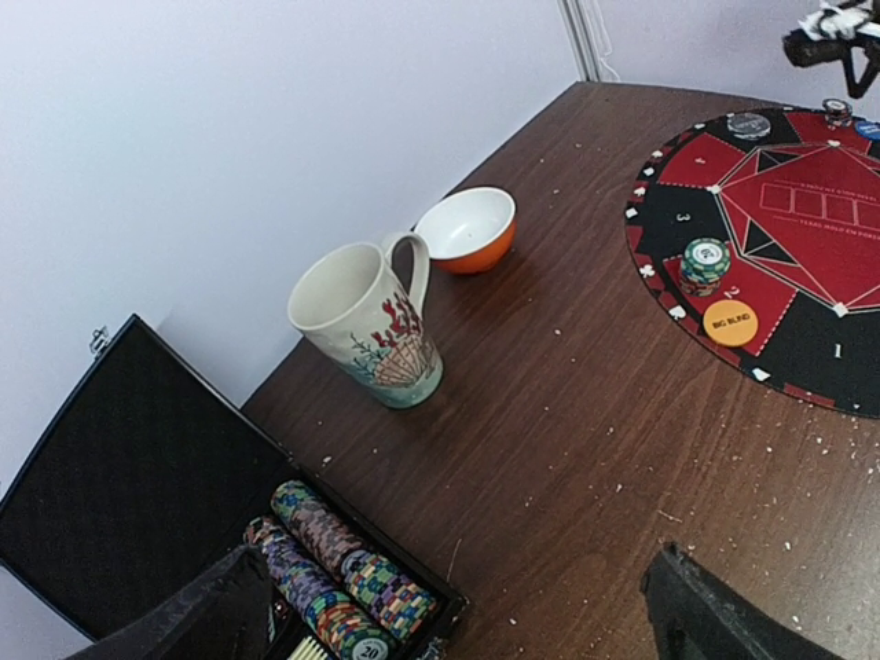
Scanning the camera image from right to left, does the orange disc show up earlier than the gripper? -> yes
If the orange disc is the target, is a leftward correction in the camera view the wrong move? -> yes
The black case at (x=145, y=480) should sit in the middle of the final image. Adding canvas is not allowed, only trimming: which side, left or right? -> right
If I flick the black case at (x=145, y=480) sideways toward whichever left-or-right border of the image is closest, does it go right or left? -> left
